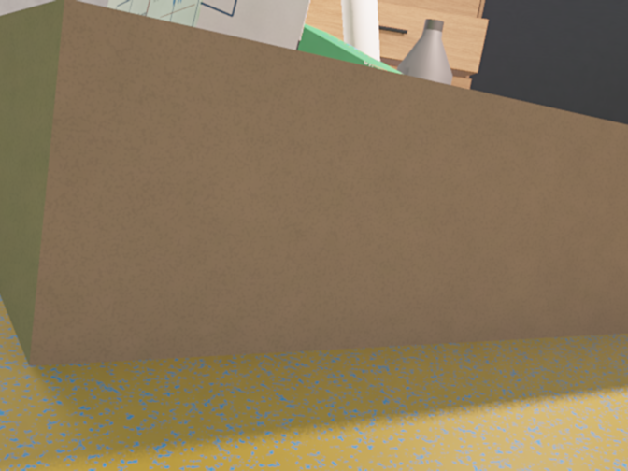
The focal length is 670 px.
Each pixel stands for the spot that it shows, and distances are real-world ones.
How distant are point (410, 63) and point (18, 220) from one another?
77.7 cm

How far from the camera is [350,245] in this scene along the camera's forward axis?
0.399 metres

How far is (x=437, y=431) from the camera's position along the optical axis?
1.061 ft

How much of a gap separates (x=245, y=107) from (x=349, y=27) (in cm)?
82.7

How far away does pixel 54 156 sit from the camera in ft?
0.982

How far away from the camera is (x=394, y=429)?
12.49 inches

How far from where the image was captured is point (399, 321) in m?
0.435

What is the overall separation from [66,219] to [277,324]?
0.135m

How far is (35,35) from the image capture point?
0.343 meters

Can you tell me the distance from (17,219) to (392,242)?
0.219 meters

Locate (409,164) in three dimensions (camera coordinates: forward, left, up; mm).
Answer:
(408, -58, 44)

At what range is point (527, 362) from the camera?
1.487 feet

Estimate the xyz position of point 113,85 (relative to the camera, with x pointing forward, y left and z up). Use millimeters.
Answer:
(305, 92, 69)

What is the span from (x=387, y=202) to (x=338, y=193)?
37 mm

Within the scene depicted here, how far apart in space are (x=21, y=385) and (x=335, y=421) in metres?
0.144

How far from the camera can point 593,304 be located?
0.543 metres

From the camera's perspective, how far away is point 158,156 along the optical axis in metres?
0.324

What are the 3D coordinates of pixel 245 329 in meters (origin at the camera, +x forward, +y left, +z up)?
(0.375, 0.039, -0.053)
